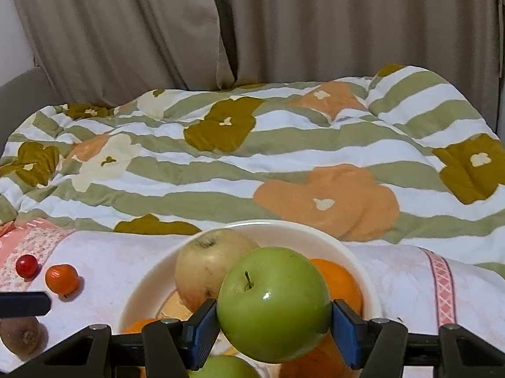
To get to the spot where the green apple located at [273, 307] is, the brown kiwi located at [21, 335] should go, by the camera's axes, 9.5 inches right, 2.9 inches up and 4.7 inches back.
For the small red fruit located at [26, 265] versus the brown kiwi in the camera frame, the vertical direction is up.
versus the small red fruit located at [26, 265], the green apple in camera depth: closer
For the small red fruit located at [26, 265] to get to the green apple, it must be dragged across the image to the right.
